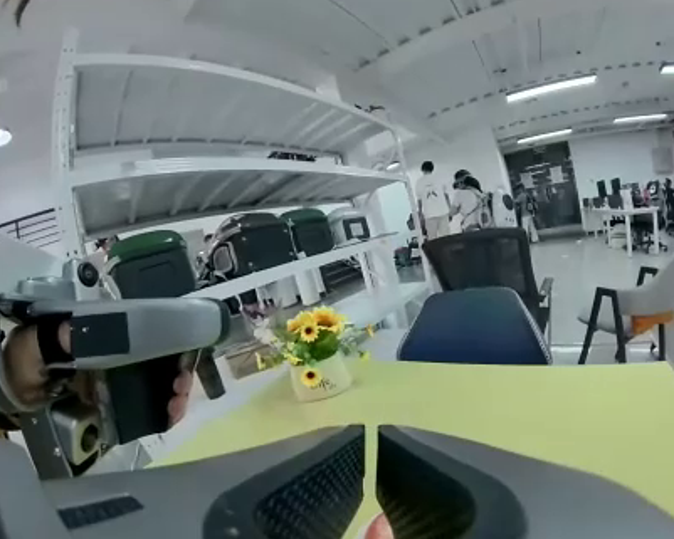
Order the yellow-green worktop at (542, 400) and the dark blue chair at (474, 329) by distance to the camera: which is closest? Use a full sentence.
Out of the yellow-green worktop at (542, 400) and the dark blue chair at (474, 329), closest to the camera is the yellow-green worktop.
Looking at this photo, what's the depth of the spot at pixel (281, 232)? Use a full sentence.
Relative to the camera, the spot at pixel (281, 232) sits at a depth of 1088 mm.
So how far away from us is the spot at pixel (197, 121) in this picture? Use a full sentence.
Measured from the camera, the spot at pixel (197, 121) is 1166 mm away.
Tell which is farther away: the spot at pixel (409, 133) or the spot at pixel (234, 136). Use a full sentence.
In this photo, of the spot at pixel (409, 133) and the spot at pixel (234, 136), the more distant one is the spot at pixel (409, 133).
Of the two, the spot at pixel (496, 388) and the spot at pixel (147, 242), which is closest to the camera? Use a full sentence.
Of the spot at pixel (496, 388) and the spot at pixel (147, 242), the shallower in depth is the spot at pixel (496, 388).
